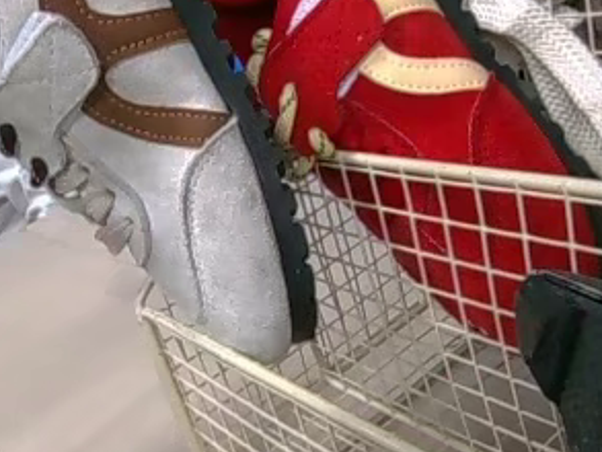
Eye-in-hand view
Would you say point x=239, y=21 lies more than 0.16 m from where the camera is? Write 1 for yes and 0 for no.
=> 1
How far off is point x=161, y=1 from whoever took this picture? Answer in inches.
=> 8.2 in, roughly.
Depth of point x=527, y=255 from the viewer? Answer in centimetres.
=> Approximately 22.6 cm.
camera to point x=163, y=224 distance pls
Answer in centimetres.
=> 22.1 cm, roughly.
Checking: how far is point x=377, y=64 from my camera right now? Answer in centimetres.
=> About 23.6 cm from the camera.
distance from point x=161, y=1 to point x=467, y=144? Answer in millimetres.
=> It comes to 94 mm.
